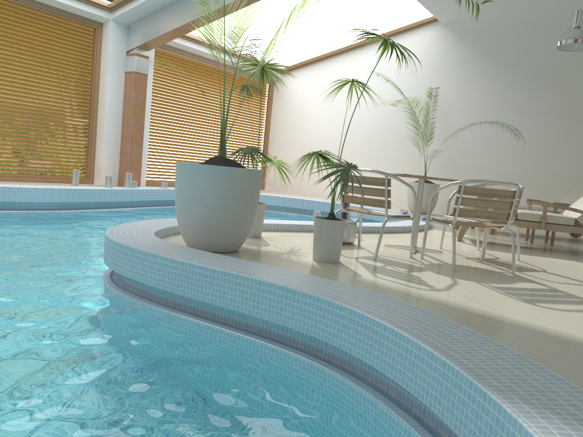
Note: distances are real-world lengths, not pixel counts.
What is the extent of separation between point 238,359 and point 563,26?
1023 centimetres

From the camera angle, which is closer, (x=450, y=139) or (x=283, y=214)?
(x=283, y=214)

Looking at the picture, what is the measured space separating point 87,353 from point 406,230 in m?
4.89

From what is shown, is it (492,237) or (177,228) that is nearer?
(177,228)

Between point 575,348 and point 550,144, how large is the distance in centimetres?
888

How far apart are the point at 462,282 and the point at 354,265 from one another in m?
0.78

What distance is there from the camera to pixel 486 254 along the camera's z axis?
5130 millimetres

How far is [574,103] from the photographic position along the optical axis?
975cm

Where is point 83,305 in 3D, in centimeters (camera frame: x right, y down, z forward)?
(-125, 52, 302)

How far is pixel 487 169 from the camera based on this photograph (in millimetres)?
10684

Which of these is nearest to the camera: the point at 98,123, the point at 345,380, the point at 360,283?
the point at 345,380

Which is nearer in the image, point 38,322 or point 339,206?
point 38,322

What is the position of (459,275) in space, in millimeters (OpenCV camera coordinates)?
(1264, 430, 3795)

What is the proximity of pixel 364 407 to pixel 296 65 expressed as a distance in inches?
476

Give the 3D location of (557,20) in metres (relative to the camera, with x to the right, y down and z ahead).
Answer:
(5.20, -3.88, 9.87)

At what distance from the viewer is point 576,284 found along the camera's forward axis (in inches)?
154

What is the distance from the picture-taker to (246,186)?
3.66m

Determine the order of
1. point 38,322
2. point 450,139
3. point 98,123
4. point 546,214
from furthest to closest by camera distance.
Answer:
point 450,139, point 98,123, point 546,214, point 38,322

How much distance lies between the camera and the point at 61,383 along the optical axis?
2002 mm

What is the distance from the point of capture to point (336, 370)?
7.82 ft

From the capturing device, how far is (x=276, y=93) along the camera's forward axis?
1372cm

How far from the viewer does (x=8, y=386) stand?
1.94m

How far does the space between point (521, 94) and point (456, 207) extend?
7485 mm
